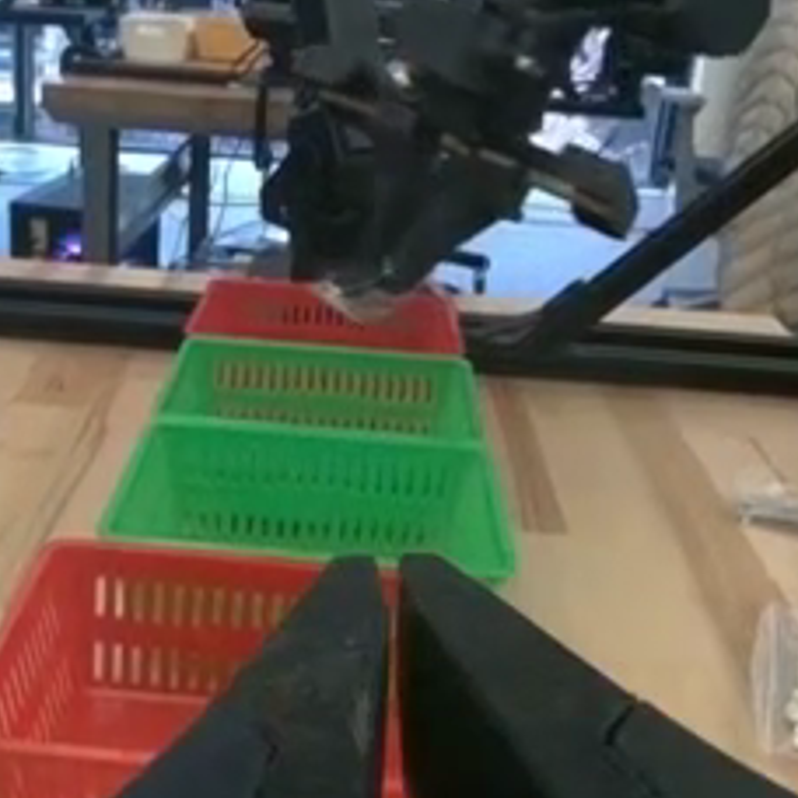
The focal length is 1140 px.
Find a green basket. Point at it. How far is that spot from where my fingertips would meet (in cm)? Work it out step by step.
Where the fingertips would meet: pixel (403, 604), depth ≈ 11.0 cm
Green basket: pixel (232, 484), depth ≈ 51.3 cm
Ahead = object depth - fingertip depth = 51.3 - 11.0 = 40.3 cm
Right of the fingertips ≈ -3.9 cm
Down from the fingertips ≈ 1.6 cm
Straight-line distance = sqrt(ahead^2 + right^2 + down^2) = sqrt(40.3^2 + (-3.9)^2 + 1.6^2) = 40.5 cm
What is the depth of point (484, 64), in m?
0.493
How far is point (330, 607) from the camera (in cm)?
9.1
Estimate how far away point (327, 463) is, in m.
0.506
